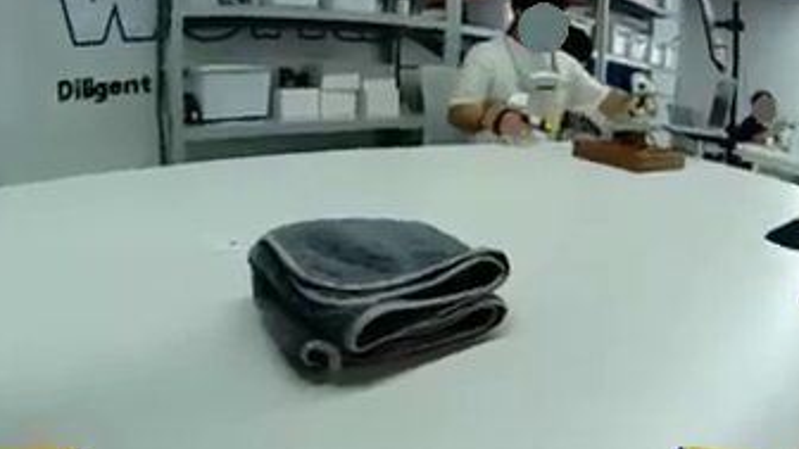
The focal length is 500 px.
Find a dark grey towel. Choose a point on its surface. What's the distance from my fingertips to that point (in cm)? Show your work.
Where the fingertips would meet: pixel (360, 430), depth ≈ 12.4 cm
Dark grey towel: pixel (353, 291), depth ≈ 36.8 cm
Forward = object depth − fingertip depth = 36.8 − 12.4 = 24.4 cm
Right of the fingertips ≈ -1.0 cm
Down from the fingertips ≈ -1.1 cm
Straight-line distance = √(forward² + right² + down²) = √(24.4² + (-1.0)² + (-1.1)²) = 24.4 cm
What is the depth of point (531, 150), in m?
1.527
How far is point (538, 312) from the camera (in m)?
0.464
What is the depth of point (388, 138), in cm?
334.0
